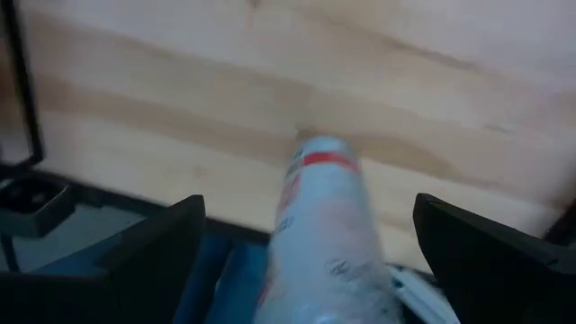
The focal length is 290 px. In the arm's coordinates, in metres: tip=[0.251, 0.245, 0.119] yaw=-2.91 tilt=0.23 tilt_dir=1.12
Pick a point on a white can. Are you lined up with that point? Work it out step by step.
White can: pixel (326, 236)
Spot straight below the gripper: (326, 102)
Gap right in the picture ≈ 0.005 m
Gap up in the picture ≈ -0.022 m
Picture right, in the arm's axes = (cos(yaw), sin(yaw)) = (cos(-2.91), sin(-2.91)) = (-0.973, -0.230)
Picture up, in the arm's axes = (-sin(yaw), cos(yaw)) = (0.230, -0.973)
Move = gap right × picture right + gap up × picture up = 0.005 × (-0.973, -0.230) + (-0.022) × (0.230, -0.973) = (-0.010, 0.020) m
Goal = tip + move = (0.251, 0.245) + (-0.010, 0.020) = (0.241, 0.265) m
Length of the move = √((-0.010)² + 0.020²) = 0.022 m
Lined up (within 0.02 m)? 0.022 ≥ 0.02, so no
